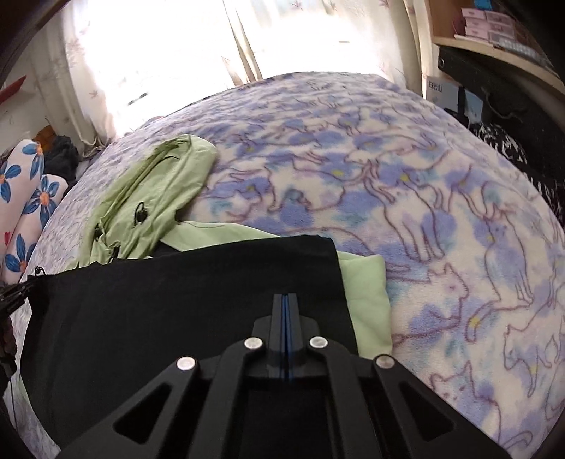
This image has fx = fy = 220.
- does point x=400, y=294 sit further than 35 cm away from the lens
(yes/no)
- no
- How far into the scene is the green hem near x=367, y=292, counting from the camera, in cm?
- About 14.0 cm from the camera.
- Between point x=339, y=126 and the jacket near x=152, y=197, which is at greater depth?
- It's point x=339, y=126.
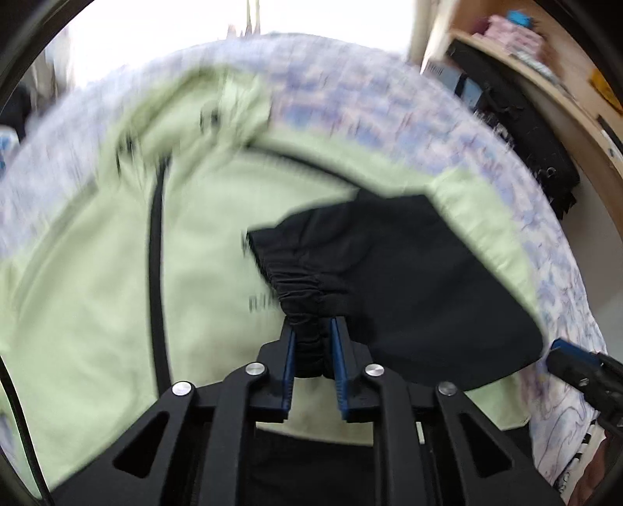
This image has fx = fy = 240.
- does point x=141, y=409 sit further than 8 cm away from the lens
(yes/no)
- yes
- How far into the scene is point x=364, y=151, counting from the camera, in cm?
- About 25.6 cm from the camera.
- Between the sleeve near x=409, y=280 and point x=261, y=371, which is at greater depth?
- It's the sleeve near x=409, y=280.
